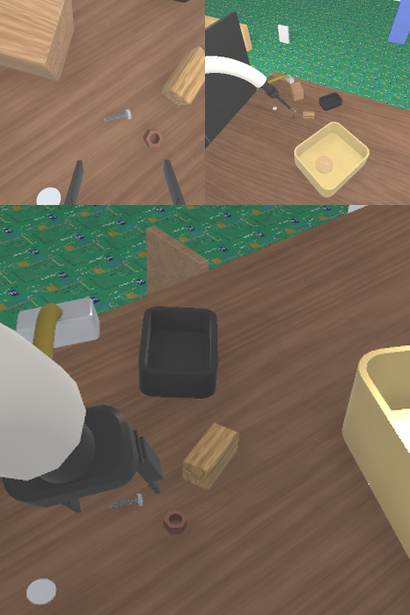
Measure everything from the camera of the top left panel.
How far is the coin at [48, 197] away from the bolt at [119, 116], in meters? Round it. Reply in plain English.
Straight-line distance, the coin at [48, 197] to the bolt at [119, 116]: 0.11m.
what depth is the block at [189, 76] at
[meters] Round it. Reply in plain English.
The block at [189, 76] lies at roughly 0.18m from the camera.
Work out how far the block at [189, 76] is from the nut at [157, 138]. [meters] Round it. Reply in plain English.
distance from the block at [189, 76] to the nut at [157, 138] is roughly 0.08m
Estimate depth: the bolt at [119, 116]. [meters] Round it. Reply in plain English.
From the viewpoint of this photo, the bolt at [119, 116] is 0.19m away.
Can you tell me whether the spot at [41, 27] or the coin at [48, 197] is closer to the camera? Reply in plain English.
Between the coin at [48, 197] and the spot at [41, 27], the nearer to the camera turns out to be the spot at [41, 27].
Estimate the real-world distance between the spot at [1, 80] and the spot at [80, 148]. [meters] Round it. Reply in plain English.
The distance of the spot at [1, 80] from the spot at [80, 148] is about 0.11m.
